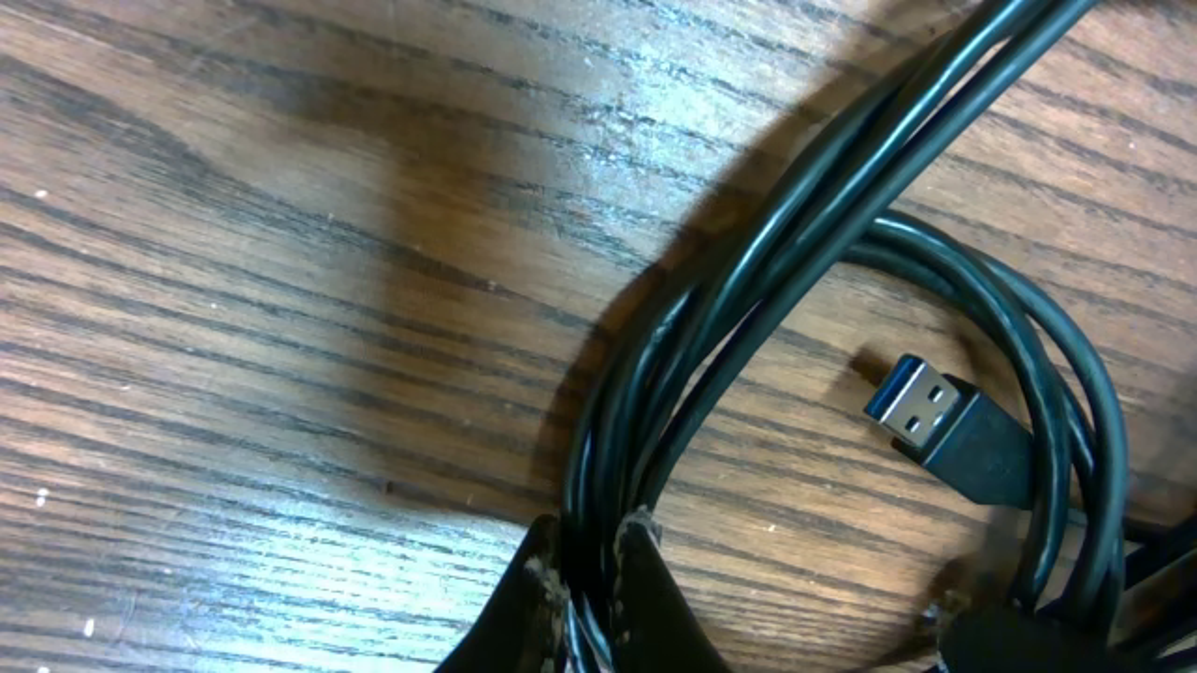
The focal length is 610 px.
Operator: Looking at the USB plug at 958,432, how wide is it? Use millimetres.
Robot: Looks like 16 mm.
Operator: What's the depth to the USB plug at 958,432? Use millimetres.
Robot: Roughly 103 mm from the viewpoint.
